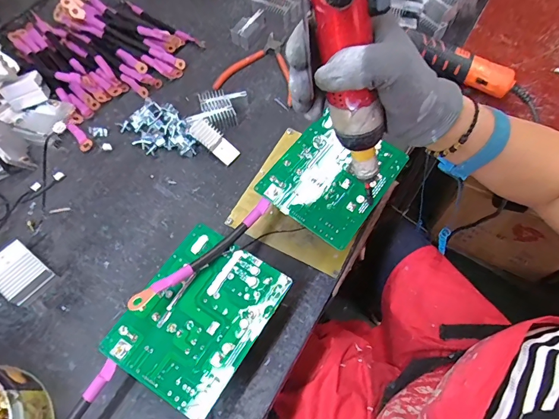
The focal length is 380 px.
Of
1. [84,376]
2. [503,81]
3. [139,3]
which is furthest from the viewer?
[139,3]

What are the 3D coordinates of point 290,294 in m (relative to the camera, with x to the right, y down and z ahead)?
(0.014, 0.101, 0.450)

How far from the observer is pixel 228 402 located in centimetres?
40.2

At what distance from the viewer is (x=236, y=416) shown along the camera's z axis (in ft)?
1.295

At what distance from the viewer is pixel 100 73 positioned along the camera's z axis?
0.604 metres

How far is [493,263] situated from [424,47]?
0.802m

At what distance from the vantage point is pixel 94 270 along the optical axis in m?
0.474

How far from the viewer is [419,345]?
0.618m

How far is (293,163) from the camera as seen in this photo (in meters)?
0.443

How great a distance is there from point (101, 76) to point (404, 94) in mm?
519

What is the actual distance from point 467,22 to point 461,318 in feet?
1.793

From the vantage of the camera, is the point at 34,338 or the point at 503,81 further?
the point at 503,81

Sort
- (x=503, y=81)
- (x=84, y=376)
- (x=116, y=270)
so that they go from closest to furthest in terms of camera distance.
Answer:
(x=84, y=376) < (x=116, y=270) < (x=503, y=81)

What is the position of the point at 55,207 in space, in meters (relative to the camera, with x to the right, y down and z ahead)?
(-0.286, -0.003, 0.515)

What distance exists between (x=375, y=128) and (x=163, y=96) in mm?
418

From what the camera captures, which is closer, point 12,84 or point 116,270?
point 116,270

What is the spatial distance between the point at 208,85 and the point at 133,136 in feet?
0.442

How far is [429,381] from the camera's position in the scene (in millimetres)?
456

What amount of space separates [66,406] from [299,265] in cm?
28.2

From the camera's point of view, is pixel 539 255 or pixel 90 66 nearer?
pixel 90 66

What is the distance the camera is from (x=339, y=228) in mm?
406

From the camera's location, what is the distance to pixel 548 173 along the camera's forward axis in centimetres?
34.0

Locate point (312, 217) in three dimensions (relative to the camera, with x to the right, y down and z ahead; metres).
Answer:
(0.037, 0.009, 0.413)
